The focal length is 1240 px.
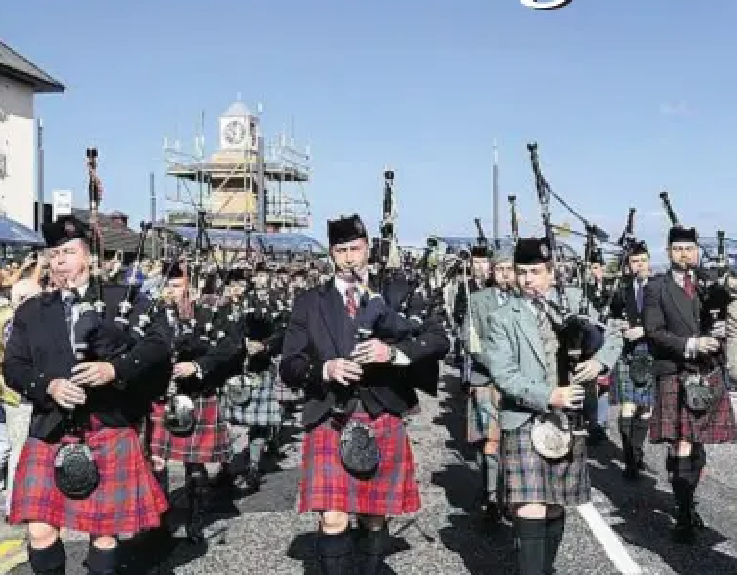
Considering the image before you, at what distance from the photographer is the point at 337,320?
5.61 metres

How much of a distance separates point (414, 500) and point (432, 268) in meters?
13.0

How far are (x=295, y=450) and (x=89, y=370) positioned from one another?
258 inches

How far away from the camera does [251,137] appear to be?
69.2 metres

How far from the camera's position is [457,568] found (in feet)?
22.2

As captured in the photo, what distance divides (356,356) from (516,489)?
94 centimetres

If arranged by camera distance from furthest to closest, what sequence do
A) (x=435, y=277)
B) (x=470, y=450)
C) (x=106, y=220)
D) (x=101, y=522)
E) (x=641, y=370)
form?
1. (x=106, y=220)
2. (x=435, y=277)
3. (x=470, y=450)
4. (x=641, y=370)
5. (x=101, y=522)

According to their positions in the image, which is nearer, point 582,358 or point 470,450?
point 582,358

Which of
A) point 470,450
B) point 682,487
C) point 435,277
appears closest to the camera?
point 682,487

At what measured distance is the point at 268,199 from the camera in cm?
6643

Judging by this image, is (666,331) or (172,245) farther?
(172,245)

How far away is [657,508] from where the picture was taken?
27.5 ft

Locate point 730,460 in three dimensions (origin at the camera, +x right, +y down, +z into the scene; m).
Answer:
(3.04, 1.46, 10.41)

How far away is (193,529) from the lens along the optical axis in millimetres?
7560

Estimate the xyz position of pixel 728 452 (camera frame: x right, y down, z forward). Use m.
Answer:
(3.17, 1.46, 10.89)

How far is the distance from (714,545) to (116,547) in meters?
3.59

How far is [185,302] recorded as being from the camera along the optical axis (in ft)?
28.0

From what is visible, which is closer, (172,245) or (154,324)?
(154,324)

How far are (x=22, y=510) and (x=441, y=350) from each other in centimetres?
193

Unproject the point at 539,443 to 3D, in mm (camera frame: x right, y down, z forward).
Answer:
(761, 691, 5514)

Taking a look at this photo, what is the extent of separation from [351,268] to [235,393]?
3.60 meters

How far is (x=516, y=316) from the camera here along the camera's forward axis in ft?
18.8

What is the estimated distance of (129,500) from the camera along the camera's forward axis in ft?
17.7
